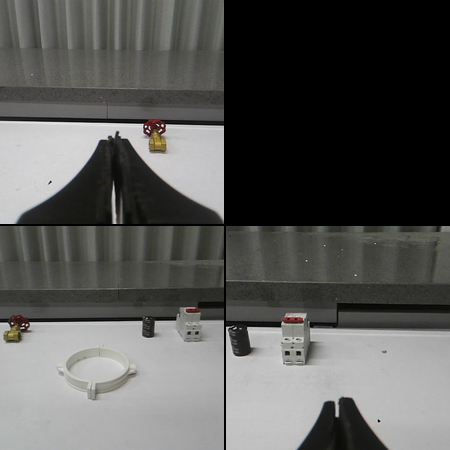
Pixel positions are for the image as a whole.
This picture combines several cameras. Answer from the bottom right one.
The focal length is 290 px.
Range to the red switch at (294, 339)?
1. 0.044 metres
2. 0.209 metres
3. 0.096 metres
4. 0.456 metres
4
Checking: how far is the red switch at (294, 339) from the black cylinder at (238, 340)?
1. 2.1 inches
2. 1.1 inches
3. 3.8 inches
3
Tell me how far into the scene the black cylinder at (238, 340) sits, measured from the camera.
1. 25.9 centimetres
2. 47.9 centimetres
2
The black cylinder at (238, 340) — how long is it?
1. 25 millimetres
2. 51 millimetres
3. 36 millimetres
2
